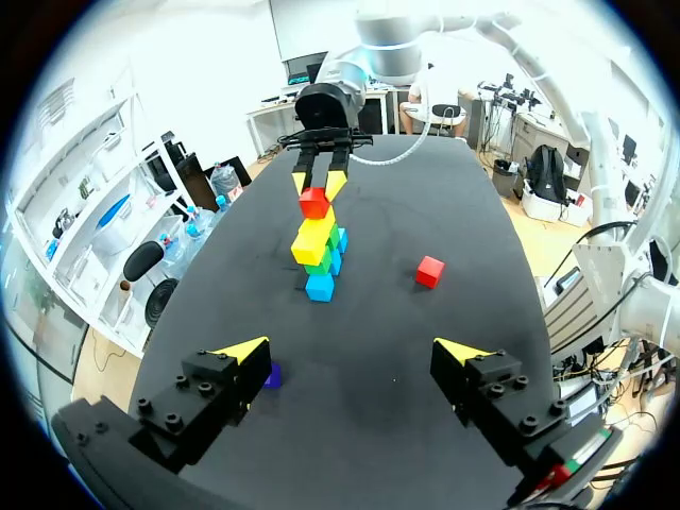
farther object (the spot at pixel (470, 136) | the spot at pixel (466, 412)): The spot at pixel (470, 136).
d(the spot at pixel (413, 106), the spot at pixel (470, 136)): 39.0 inches.
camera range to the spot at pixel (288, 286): 13.6 inches.
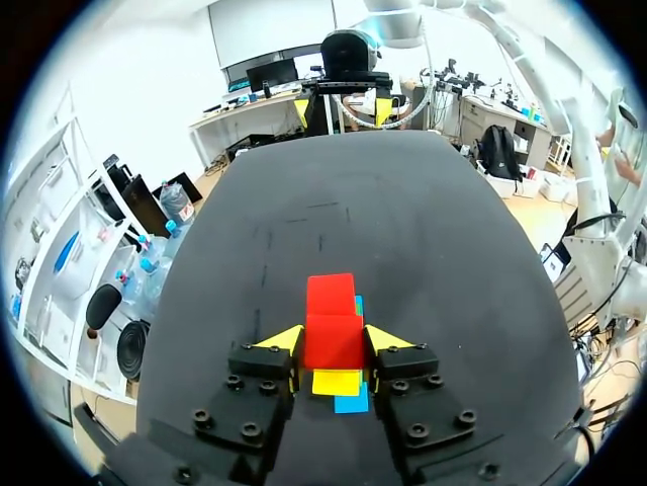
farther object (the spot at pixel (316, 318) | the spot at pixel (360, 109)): The spot at pixel (360, 109).
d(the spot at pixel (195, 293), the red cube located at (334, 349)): 11.4 inches.
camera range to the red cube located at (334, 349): 4.0 inches.
